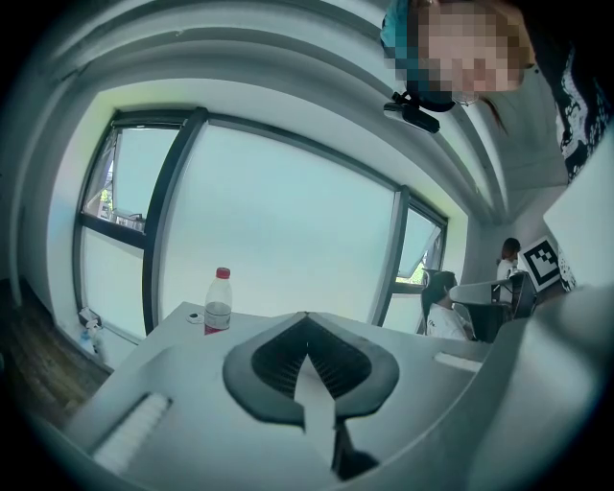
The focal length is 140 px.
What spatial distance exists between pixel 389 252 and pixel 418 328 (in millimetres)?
1223

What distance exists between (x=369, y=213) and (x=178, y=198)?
52.90 inches

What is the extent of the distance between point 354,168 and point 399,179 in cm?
42.0

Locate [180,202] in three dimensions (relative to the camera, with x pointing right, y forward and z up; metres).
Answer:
(-0.751, 0.686, 0.232)

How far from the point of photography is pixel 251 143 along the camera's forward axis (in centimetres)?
79.9

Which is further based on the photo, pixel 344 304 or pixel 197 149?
pixel 344 304

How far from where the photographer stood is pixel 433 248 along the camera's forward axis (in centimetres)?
146.9

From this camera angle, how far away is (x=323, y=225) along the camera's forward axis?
0.98 m

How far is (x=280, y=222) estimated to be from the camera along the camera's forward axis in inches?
34.85

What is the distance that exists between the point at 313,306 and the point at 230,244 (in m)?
0.70

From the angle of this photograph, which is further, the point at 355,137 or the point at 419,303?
the point at 419,303

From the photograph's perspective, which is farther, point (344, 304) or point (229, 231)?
point (344, 304)

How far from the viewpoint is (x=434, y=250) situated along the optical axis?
1452mm

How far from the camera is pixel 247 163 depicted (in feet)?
2.62

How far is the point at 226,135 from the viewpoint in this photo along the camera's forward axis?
0.74 m

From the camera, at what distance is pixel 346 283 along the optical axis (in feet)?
3.48

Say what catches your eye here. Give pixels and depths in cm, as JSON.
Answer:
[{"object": "red-capped bottle", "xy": [219, 302], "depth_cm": 26.7}]

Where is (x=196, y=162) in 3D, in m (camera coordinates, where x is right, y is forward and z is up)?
(-0.683, 0.697, 0.490)
